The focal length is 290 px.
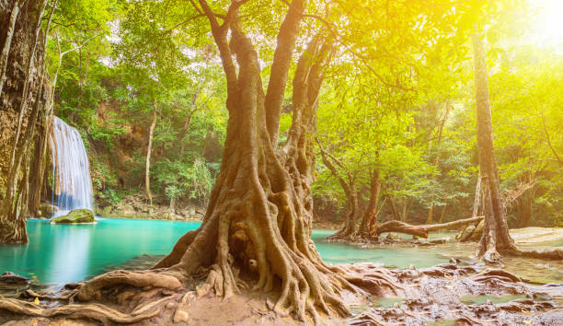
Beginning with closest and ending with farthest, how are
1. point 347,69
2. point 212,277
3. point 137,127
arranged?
point 212,277, point 347,69, point 137,127

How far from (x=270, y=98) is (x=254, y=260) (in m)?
3.17

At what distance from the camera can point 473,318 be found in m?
3.29

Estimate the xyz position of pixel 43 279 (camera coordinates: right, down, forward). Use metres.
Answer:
(-4.13, 2.02, 5.07)

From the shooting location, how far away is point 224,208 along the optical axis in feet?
13.6

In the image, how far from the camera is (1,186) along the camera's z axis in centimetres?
622

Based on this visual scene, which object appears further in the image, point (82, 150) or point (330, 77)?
point (82, 150)

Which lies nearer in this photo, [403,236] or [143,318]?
[143,318]

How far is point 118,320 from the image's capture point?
250cm

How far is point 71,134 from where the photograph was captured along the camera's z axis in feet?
58.7

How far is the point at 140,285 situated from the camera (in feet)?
9.69

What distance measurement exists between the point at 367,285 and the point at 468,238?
34.8 ft

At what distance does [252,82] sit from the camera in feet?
16.7

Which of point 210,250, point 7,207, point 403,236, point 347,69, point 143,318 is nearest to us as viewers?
point 143,318

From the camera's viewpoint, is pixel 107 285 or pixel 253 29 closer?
pixel 107 285

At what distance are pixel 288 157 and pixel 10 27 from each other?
14.9 ft

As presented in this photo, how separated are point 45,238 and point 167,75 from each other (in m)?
7.55

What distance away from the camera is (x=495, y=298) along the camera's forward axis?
14.1ft

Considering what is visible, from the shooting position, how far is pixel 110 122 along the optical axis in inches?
972

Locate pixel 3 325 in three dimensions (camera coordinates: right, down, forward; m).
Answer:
(-2.11, 1.23, 2.21)

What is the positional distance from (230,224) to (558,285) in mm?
5201

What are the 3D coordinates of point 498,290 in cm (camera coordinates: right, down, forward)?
(346, 203, 466)

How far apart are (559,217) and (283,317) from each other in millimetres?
25009
